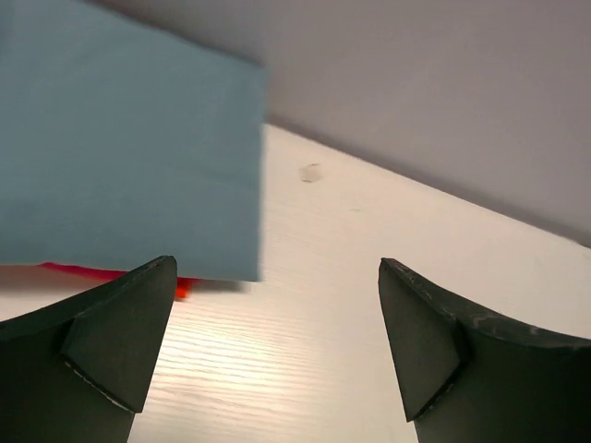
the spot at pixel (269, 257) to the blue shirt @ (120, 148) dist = 17.0 centimetres
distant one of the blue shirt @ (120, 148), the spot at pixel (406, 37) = the spot at pixel (406, 37)
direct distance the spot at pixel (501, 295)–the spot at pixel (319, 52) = 38.6 centimetres
